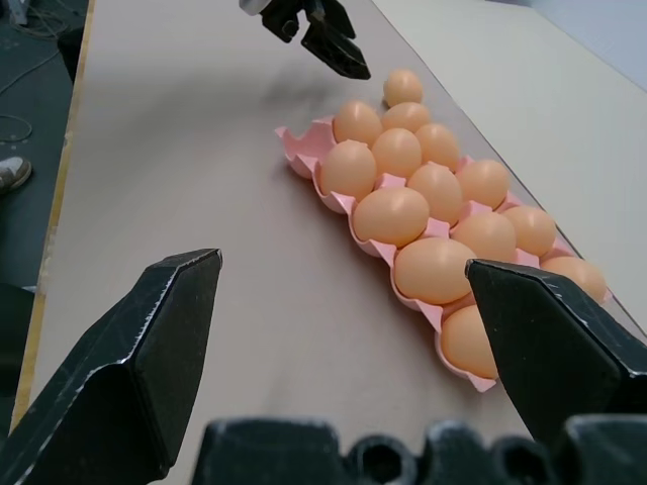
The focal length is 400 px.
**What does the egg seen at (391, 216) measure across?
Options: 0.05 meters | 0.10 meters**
0.05 meters

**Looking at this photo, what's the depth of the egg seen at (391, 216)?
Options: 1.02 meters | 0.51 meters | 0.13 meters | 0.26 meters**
0.26 meters

